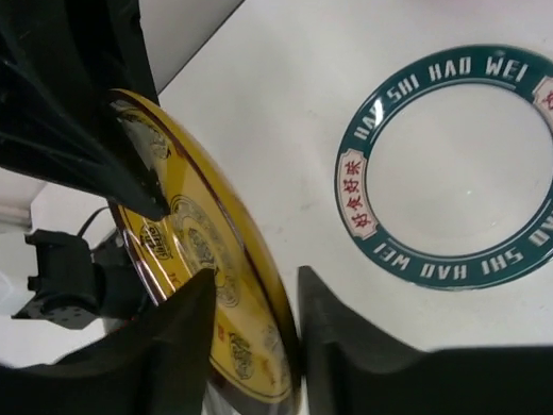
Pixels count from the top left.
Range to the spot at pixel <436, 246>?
30.8 centimetres
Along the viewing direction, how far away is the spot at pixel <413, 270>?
30.5 centimetres
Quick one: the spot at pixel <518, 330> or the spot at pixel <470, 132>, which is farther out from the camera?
The spot at pixel <470, 132>
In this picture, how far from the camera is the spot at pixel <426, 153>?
33.0 centimetres
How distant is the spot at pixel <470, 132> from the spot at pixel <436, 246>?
8.8 centimetres
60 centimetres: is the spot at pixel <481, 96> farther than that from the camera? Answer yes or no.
No
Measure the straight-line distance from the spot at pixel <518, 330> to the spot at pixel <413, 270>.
7.6 centimetres
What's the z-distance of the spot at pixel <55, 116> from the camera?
16.0 centimetres
